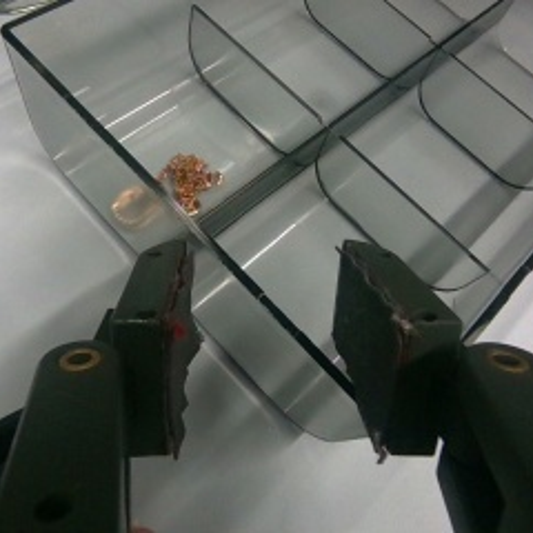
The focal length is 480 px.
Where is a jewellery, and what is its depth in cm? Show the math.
Location: (185, 172)
Opposite edges: (168, 165), (201, 191)
Size in pixels = sqrt((201 - 168)**2 + (191 - 165)**2) = 42 px
True size ~ 1.4 cm
Distance from the camera = focal length * true size / size in pixels = 480 * 1.4 / 42 = 16.0 cm
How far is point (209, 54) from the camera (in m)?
0.159
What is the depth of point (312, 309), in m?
0.143
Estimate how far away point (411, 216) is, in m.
0.161
